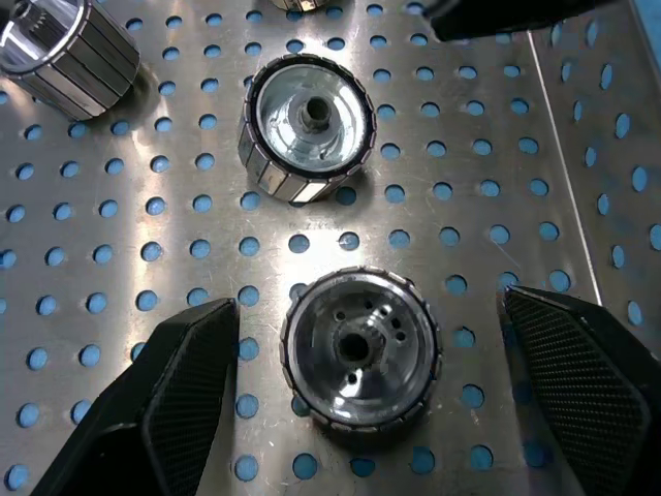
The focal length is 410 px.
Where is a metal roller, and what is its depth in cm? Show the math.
Location: (308, 121)
Opposite edges: (292, 200), (323, 58)
Size in the image = √((323 − 292)² + (200 − 58)²) = 145 px
Actual size ≈ 4.1 cm
Distance from the camera = focal length × actual size ÷ size in the image = 410 × 4.1 ÷ 145 = 11.6 cm
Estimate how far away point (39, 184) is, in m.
0.122
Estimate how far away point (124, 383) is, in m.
0.065
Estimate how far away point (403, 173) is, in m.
0.122
